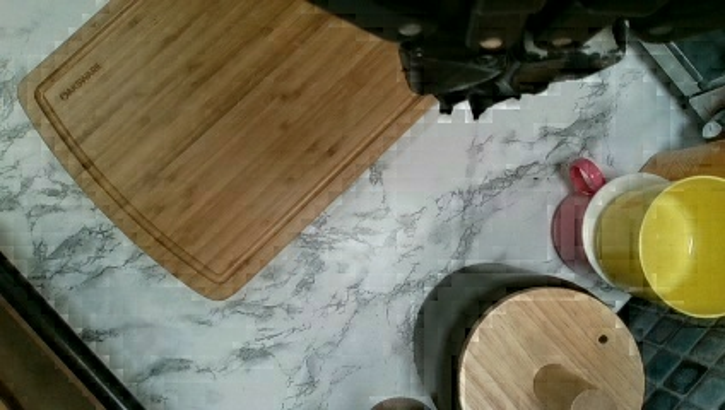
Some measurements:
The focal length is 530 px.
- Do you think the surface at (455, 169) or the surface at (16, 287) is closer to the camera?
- the surface at (16, 287)
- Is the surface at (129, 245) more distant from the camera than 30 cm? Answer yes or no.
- yes
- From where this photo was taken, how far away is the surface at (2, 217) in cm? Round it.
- about 52 cm
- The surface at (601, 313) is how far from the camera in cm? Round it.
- about 40 cm
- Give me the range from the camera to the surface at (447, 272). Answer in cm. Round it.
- about 55 cm
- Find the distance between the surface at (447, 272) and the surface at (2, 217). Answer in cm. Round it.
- about 44 cm
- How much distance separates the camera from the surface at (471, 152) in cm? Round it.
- about 56 cm
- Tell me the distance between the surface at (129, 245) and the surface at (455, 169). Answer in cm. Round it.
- about 34 cm
